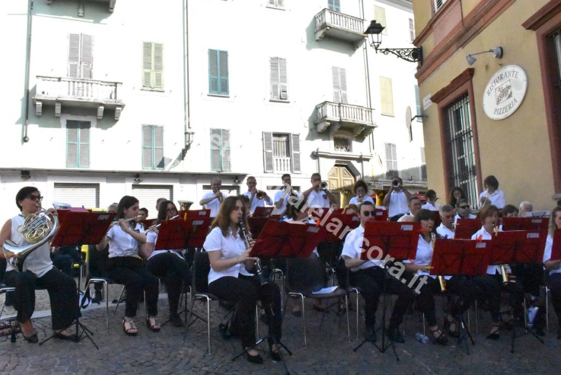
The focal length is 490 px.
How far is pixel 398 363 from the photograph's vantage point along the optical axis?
5.12 meters

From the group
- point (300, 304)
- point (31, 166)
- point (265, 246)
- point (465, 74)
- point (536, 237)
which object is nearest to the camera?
point (265, 246)

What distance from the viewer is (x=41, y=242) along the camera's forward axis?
5.17m

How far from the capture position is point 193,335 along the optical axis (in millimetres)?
5804

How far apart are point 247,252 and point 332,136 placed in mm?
18882

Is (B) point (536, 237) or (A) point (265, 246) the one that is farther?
(B) point (536, 237)

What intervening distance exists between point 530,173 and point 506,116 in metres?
1.25

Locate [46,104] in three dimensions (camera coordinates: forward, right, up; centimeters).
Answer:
(1782, -859, 306)

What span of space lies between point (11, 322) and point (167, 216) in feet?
7.89

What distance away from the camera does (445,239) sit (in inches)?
208

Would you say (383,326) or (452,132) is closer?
(383,326)

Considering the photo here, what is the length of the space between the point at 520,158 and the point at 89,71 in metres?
15.8

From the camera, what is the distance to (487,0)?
981cm

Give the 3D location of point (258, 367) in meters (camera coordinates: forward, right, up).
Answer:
(4.82, -0.22, -1.78)

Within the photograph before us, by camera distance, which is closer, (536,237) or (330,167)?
(536,237)

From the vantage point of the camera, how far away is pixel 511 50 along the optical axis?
360 inches

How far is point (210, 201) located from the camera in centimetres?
960

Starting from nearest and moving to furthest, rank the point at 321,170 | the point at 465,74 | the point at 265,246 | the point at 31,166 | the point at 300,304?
the point at 265,246
the point at 300,304
the point at 465,74
the point at 31,166
the point at 321,170

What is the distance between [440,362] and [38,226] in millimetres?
4587

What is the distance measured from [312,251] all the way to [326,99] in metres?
18.6

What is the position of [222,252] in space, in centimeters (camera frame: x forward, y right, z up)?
(528, -63, -71)

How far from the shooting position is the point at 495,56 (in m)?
9.53

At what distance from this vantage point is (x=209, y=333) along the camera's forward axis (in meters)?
5.40
